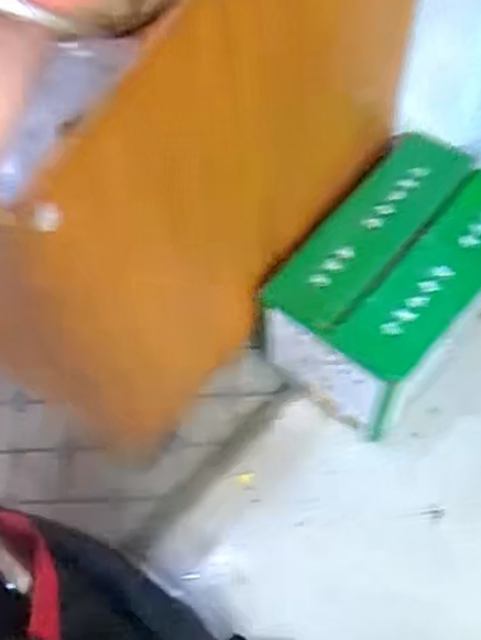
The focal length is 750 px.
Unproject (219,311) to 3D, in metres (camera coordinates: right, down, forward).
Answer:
(-0.037, -0.012, 1.320)

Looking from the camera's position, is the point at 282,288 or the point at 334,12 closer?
the point at 334,12

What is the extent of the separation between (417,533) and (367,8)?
0.842 m

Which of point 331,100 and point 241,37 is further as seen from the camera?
point 331,100

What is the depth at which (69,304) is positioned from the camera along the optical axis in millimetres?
1188

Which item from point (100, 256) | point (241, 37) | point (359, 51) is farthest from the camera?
point (100, 256)

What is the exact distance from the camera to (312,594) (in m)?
1.265

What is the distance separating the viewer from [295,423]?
1.393 meters

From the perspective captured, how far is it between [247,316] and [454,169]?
436 millimetres

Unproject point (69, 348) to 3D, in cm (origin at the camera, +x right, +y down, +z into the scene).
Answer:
(-28.3, 4.8, 124.7)

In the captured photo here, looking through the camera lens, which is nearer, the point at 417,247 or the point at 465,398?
the point at 417,247

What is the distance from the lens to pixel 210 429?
1.394 metres

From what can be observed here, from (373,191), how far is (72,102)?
69.2 cm

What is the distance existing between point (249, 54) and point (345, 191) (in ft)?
1.599

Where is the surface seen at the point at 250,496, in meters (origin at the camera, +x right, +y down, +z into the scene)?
(0.018, 0.320, 1.325)

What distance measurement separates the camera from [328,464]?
4.424 ft

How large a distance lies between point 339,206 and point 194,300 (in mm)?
304

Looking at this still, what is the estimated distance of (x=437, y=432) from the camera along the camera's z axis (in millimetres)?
1360

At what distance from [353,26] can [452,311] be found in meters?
0.511

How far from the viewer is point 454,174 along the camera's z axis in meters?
1.306

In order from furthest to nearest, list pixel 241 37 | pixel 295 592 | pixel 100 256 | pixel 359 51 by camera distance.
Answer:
pixel 295 592
pixel 100 256
pixel 359 51
pixel 241 37

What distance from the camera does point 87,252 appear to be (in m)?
1.117

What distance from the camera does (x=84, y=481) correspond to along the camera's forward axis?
133.5 centimetres
